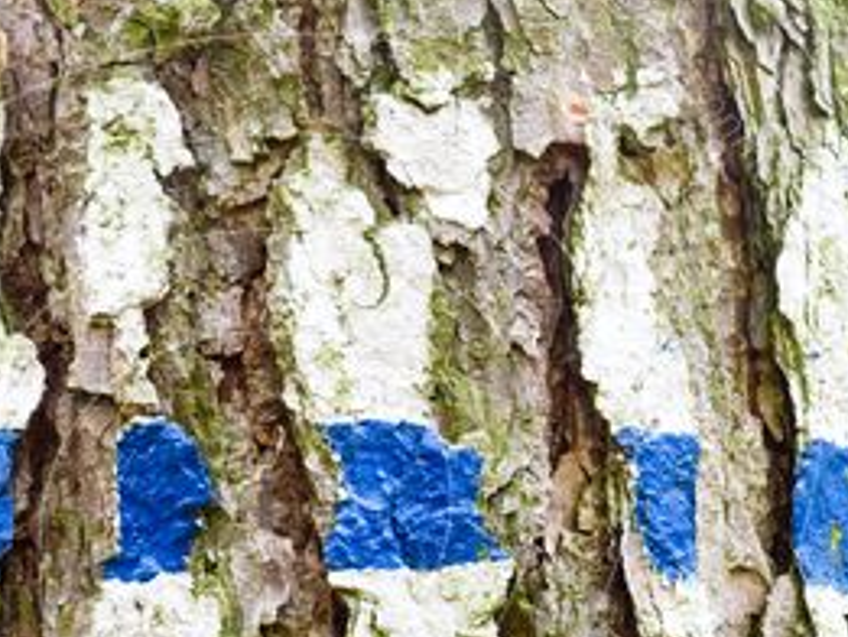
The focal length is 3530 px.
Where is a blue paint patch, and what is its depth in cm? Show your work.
Location: (404, 498)
Endpoints: (326, 430), (505, 560)
Span in the image = √((505 - 326)² + (560 - 430)²) = 221 px
Physical span ≈ 3.2 cm
Distance = focal length · physical span / span in the image = 3530 · 3.2 / 221 = 51.1 cm
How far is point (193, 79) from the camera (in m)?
0.52
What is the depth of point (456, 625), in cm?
51.1
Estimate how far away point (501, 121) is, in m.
0.52
